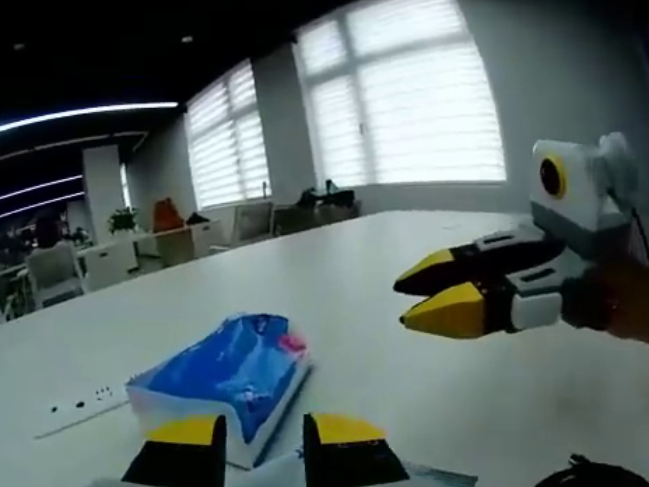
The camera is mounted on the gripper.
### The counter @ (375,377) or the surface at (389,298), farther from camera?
the surface at (389,298)

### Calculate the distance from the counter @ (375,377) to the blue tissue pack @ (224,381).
14.1 cm

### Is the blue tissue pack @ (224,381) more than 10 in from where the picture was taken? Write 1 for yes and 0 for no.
0

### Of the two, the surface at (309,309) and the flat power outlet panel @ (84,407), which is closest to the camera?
the flat power outlet panel @ (84,407)

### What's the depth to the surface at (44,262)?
173.6 cm

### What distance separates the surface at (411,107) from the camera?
221.1 cm

